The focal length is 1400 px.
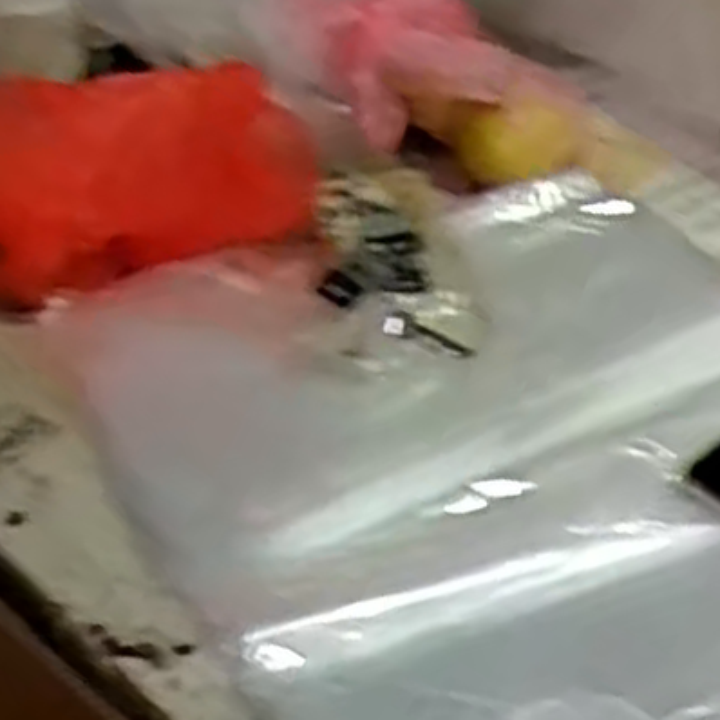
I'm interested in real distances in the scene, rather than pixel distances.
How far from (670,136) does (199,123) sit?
39.8cm

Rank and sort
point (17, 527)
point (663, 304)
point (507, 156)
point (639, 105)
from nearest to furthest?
point (17, 527) < point (663, 304) < point (507, 156) < point (639, 105)

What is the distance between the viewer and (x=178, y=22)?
36.16 inches

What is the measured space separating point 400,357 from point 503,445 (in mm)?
79

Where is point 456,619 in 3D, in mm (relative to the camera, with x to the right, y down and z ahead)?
(48, 128, 680)

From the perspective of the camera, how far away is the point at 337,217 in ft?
2.88

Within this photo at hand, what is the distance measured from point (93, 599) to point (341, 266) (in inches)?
9.80

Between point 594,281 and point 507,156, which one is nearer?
point 594,281

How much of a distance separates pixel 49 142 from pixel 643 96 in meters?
0.47

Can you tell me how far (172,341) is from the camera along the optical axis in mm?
805

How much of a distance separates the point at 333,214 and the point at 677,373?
232 mm

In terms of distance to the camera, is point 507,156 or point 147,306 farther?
point 507,156

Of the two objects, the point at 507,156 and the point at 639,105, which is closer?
the point at 507,156

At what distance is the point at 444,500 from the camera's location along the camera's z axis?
2.553 feet

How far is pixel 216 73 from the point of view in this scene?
849 millimetres

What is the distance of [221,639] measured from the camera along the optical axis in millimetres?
699

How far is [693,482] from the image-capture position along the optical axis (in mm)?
784

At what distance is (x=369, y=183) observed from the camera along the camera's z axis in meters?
0.91

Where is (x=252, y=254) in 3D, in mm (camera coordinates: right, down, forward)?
(-69, -67, 910)

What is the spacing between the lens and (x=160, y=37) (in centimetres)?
92.3

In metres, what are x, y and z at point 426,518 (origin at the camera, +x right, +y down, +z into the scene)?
(0.037, 0.088, 0.772)

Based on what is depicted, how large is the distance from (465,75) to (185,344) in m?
0.29

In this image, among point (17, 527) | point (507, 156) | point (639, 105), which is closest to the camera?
point (17, 527)
